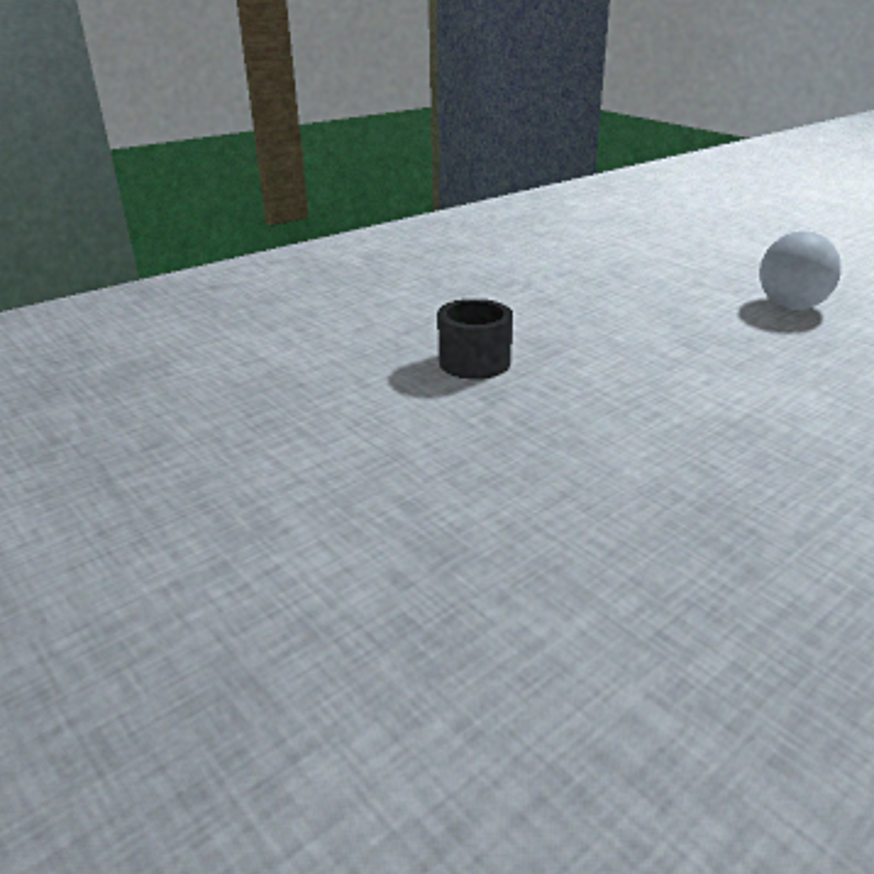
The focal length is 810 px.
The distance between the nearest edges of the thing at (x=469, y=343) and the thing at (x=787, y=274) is 15.6 centimeters.
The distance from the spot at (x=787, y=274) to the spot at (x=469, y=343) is 18.6 centimeters.
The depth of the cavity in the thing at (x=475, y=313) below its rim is 2.2 centimeters.
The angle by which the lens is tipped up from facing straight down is 58 degrees.
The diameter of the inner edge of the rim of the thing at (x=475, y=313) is 2.7 centimeters.
